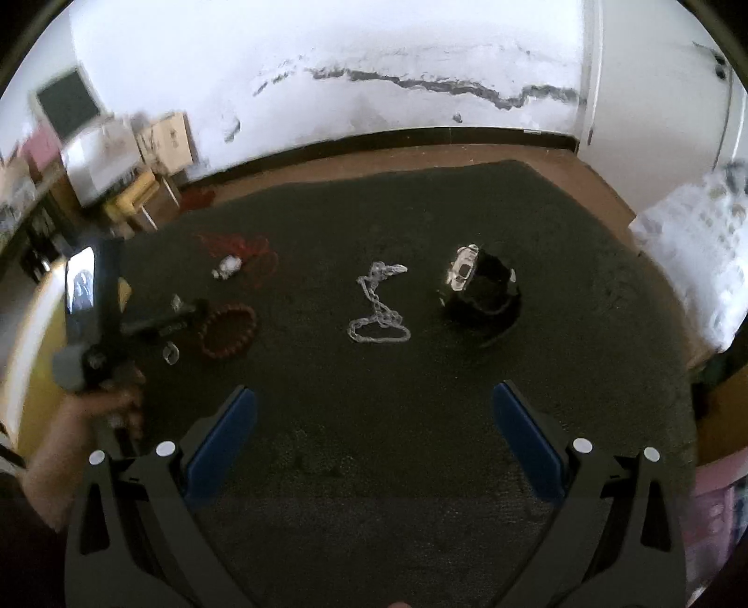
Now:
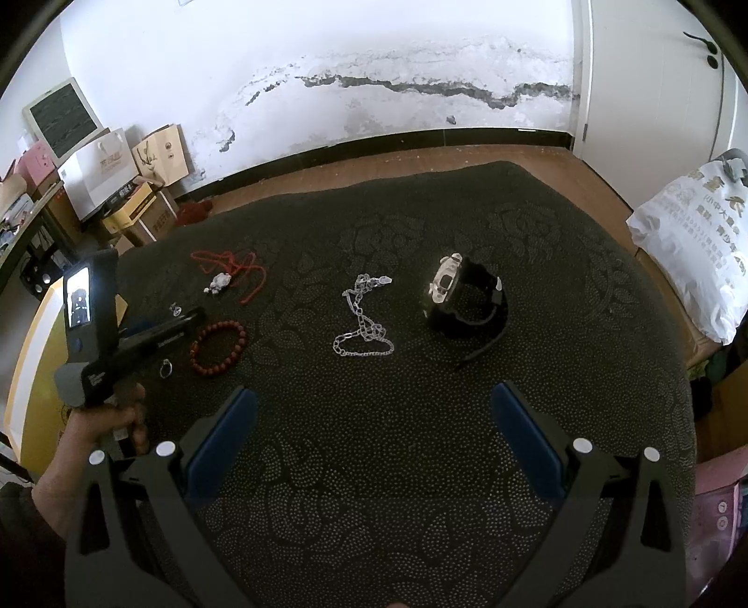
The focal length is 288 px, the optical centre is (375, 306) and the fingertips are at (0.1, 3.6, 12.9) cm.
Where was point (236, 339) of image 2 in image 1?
[247, 324]
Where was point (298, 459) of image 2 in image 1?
[311, 445]
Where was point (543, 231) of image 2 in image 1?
[551, 229]
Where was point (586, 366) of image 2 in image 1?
[593, 360]
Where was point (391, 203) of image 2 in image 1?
[405, 195]
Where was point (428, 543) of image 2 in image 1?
[444, 530]
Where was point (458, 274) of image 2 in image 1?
[475, 264]
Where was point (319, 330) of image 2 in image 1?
[333, 315]
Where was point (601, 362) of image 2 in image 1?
[607, 356]
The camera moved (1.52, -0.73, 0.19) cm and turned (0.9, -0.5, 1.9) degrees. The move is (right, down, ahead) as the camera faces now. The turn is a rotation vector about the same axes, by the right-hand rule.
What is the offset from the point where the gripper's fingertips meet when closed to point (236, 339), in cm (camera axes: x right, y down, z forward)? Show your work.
In image 1: (247, 324)
Lens distortion: too large to triangulate
Estimated depth ≈ 25.5 cm
Right of the camera ≈ -13.6 cm
Down from the camera ≈ 3.2 cm
From the fingertips = (right, down, depth) − fingertips = (-13.6, 3.2, 25.5) − (0.1, 3.6, 12.9) = (-13.7, -0.4, 12.6) cm
Between the fingers? no
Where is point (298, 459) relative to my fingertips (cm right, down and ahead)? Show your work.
In image 1: (311, 445)
Lens distortion: too large to triangulate
Estimated depth ≈ 18.1 cm
Right of the camera ≈ -5.6 cm
Down from the camera ≈ 11.0 cm
From the fingertips = (right, down, depth) − fingertips = (-5.6, 11.0, 18.1) − (0.1, 3.6, 12.9) = (-5.7, 7.4, 5.2) cm
Between the fingers? no
